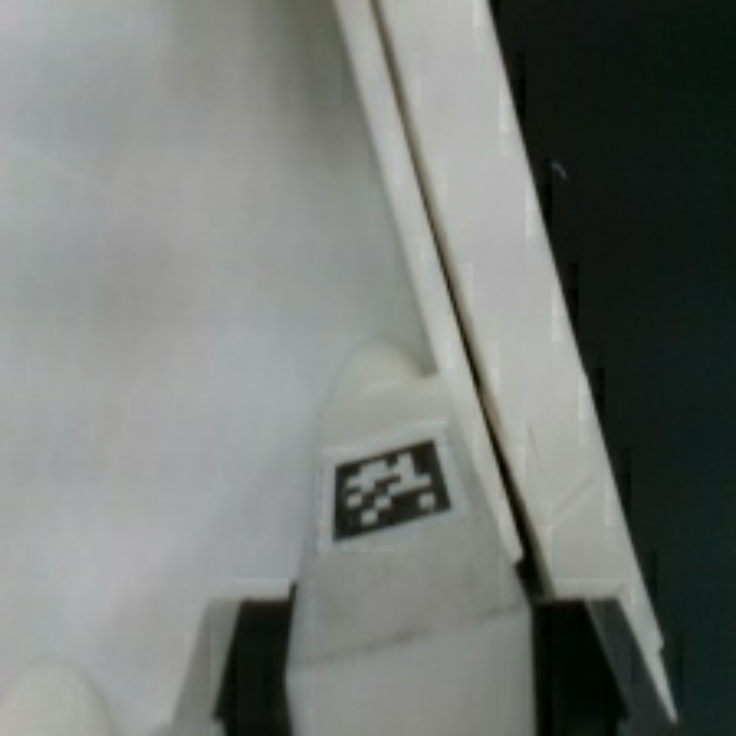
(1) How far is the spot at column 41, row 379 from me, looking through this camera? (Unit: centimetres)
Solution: roughly 14.7 centimetres
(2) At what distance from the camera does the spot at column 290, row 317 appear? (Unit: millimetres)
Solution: roughly 149 millimetres
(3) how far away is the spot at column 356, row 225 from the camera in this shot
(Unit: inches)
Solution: roughly 5.7 inches
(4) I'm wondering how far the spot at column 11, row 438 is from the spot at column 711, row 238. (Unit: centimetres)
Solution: roughly 20.6 centimetres
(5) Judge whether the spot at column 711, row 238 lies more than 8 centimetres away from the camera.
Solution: yes
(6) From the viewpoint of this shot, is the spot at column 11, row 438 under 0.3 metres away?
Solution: yes
